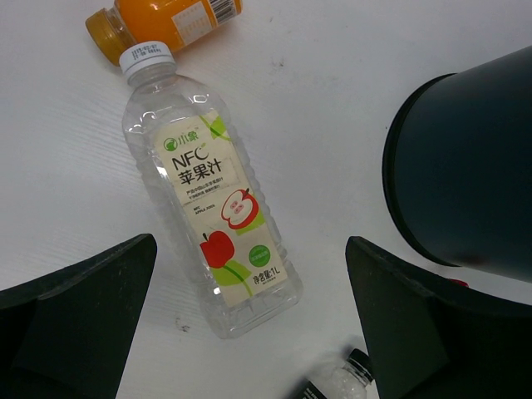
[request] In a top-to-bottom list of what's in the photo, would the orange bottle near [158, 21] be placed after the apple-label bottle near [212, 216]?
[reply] no
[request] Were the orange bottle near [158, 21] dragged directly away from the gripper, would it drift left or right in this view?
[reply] left
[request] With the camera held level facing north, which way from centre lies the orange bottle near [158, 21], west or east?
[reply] west
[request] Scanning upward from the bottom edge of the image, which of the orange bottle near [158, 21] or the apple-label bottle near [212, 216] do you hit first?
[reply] the apple-label bottle
